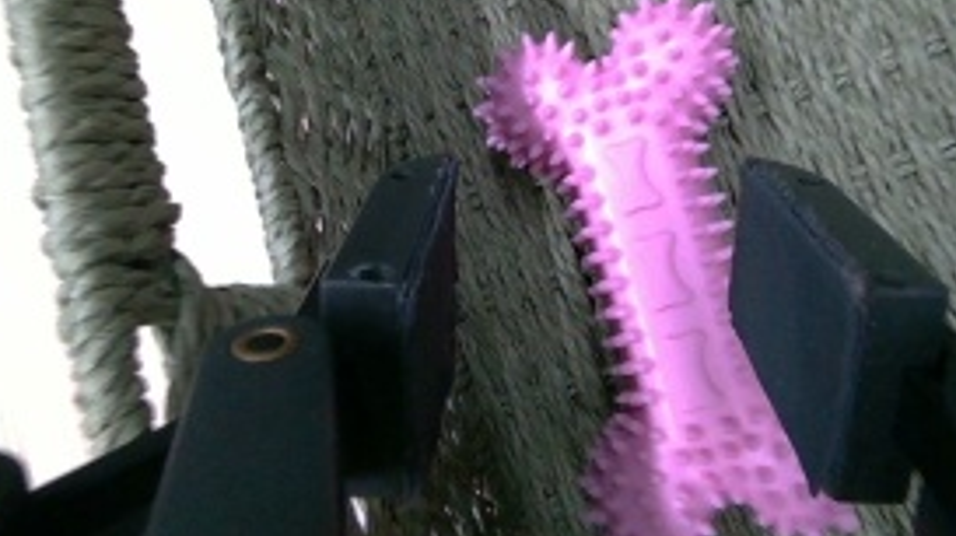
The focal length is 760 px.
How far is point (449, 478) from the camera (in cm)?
16.5
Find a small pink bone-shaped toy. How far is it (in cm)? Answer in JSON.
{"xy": [600, 124], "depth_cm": 16.3}
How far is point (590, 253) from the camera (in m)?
0.16
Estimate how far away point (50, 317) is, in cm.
22.9
